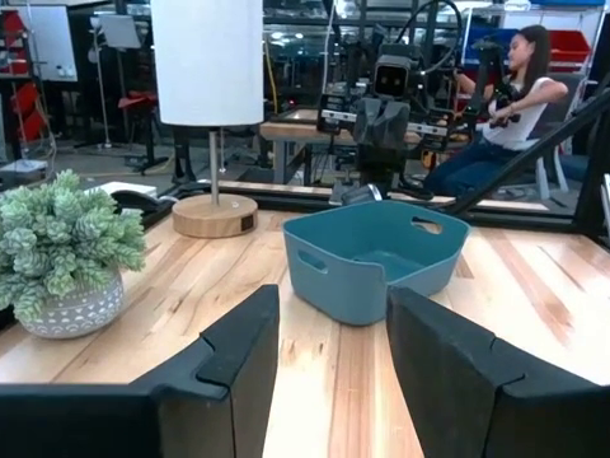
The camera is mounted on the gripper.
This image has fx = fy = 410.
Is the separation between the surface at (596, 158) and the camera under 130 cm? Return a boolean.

true

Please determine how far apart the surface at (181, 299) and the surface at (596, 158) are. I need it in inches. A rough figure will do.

My estimate is 27 in.

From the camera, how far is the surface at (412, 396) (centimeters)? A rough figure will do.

Estimated at 9 cm.

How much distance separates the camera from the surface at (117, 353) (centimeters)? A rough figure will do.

That's 33 cm.

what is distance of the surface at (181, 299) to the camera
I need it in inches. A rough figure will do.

That's 16 in.

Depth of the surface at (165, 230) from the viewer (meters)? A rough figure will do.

About 0.57 m from the camera.

